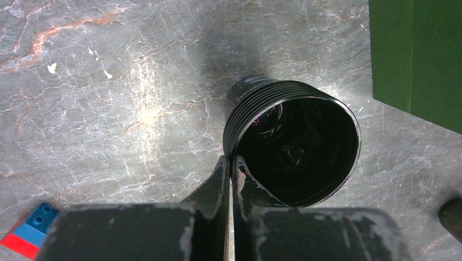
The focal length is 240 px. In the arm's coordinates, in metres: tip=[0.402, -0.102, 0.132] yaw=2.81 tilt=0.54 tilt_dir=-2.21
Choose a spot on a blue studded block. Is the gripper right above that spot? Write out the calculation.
Blue studded block: pixel (31, 231)
Going straight down, the gripper lands at: (213, 109)
Error right in the image ≈ -0.197 m
Error up in the image ≈ -0.112 m
Image right, in the arm's axes = (cos(yaw), sin(yaw)) = (cos(2.81), sin(2.81)) = (-0.946, 0.326)
Image up, in the arm's axes = (-sin(yaw), cos(yaw)) = (-0.326, -0.946)
Move = error right · image right + error up · image up = -0.197 · (-0.946, 0.326) + (-0.112) · (-0.326, -0.946) = (0.223, 0.042) m
New position = tip + move = (0.402, -0.102) + (0.223, 0.042) = (0.625, -0.060) m
Length of the move = √(0.223² + 0.042²) = 0.227 m
Lined up (within 0.02 m)? 0.227 ≥ 0.02, so no
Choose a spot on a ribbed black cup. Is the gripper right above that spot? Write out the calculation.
Ribbed black cup: pixel (292, 132)
Going straight down, the gripper lands at: (213, 109)
Error right in the image ≈ 0.065 m
Error up in the image ≈ -0.007 m
Image right, in the arm's axes = (cos(yaw), sin(yaw)) = (cos(2.81), sin(2.81)) = (-0.946, 0.326)
Image up, in the arm's axes = (-sin(yaw), cos(yaw)) = (-0.326, -0.946)
Move = error right · image right + error up · image up = 0.065 · (-0.946, 0.326) + (-0.007) · (-0.326, -0.946) = (-0.059, 0.028) m
New position = tip + move = (0.402, -0.102) + (-0.059, 0.028) = (0.343, -0.074) m
Length of the move = √((-0.059)² + 0.028²) = 0.065 m
Lined up (within 0.02 m)? 0.065 ≥ 0.02, so no
